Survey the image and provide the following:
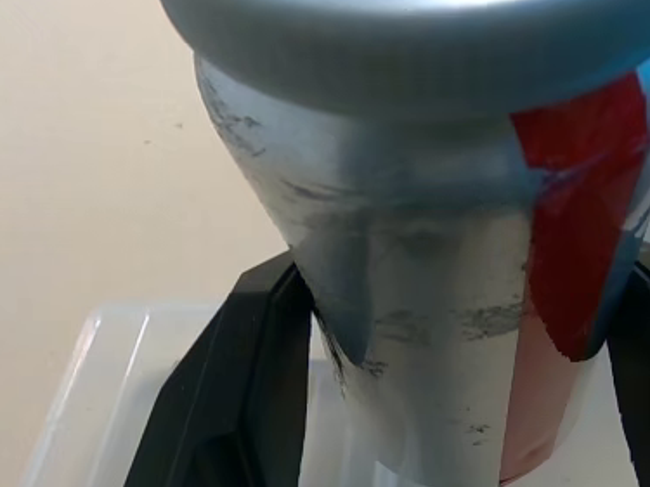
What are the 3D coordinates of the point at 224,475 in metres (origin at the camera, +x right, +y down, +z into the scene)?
(-0.013, 0.030, 0.089)

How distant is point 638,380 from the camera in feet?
0.333

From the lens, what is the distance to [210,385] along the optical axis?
0.311 ft

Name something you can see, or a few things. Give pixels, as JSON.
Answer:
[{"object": "box", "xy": [77, 480]}]

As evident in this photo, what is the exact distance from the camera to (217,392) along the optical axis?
0.094m

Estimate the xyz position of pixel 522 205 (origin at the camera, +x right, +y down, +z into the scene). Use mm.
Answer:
(21, -4, 71)

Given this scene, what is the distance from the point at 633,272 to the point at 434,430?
43mm

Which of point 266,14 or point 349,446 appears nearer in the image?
point 266,14

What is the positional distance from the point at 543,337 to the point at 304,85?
2.16 inches

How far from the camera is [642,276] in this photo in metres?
0.101

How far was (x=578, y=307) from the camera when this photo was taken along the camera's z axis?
9.4 centimetres

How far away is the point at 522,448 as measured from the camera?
12.4cm

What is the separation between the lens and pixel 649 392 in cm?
9.6

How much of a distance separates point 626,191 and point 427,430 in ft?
0.198

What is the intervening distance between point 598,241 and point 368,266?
29 mm

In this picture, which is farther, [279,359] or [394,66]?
[279,359]

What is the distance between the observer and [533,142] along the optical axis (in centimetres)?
6.6

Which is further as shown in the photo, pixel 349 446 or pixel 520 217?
pixel 349 446
